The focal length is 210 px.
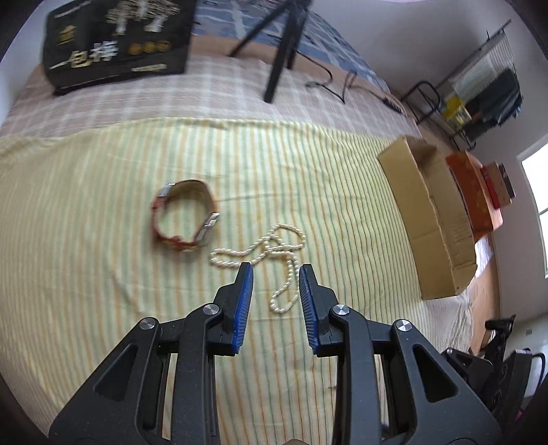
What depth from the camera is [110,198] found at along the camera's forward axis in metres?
0.144

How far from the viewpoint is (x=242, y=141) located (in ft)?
0.714

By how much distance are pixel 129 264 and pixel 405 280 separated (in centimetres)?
31.6

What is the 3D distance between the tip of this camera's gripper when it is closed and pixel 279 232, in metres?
0.068

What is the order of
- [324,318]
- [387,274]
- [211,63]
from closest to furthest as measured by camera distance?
[324,318] < [387,274] < [211,63]

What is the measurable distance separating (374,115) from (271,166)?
1.041 feet

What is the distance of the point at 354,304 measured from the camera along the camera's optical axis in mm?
198

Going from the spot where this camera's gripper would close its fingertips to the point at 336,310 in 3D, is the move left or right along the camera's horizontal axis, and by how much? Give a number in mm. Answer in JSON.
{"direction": "right", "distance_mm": 25}

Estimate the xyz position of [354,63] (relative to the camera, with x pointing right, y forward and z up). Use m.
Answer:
(0.280, 0.561, 0.539)

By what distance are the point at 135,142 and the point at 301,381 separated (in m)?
0.282

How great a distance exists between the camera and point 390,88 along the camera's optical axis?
1562mm

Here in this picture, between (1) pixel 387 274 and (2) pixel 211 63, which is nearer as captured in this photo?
(1) pixel 387 274

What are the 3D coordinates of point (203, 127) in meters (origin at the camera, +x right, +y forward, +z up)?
(-0.078, 0.206, 0.095)

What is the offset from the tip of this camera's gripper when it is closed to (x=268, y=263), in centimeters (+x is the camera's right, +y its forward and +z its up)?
(-0.6, 5.1, -0.6)

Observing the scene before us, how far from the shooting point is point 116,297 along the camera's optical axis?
0.397ft

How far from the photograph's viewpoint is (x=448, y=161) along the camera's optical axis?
122.6 cm

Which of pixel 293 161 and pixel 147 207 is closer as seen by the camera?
pixel 147 207

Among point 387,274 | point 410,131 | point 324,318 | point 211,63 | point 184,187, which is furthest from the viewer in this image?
point 410,131

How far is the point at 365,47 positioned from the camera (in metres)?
1.182

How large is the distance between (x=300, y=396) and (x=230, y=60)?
1.520 feet

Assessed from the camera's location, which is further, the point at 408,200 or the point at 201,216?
the point at 408,200

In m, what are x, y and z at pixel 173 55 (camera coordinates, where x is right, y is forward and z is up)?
(-0.136, 0.197, 0.215)

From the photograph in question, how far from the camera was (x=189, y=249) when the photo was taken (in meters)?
0.154

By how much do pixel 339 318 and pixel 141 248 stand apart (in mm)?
151

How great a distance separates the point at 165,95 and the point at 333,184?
0.239 meters

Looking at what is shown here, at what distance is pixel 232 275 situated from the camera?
16.6cm

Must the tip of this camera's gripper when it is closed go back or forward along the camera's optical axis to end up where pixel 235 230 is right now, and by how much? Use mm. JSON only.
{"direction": "forward", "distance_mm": 51}
